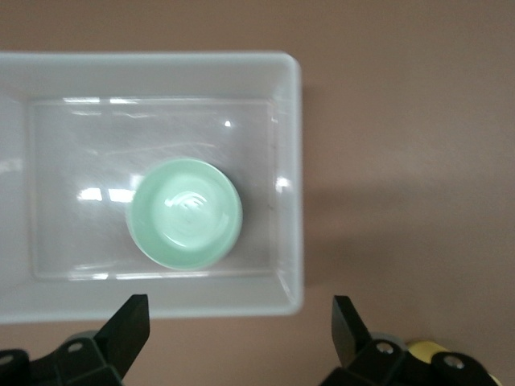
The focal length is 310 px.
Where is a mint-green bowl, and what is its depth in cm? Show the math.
Location: (185, 208)
Edge pixels: (136, 190), (236, 239)
Apparent span = √((236 - 136)² + (239 - 190)²) = 111 px
True span ≈ 12.5 cm
Distance = focal length · true span / apparent span = 310 · 12.5 / 111 = 34.9 cm
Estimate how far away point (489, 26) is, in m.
0.40
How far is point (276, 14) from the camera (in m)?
0.38
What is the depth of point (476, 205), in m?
0.40
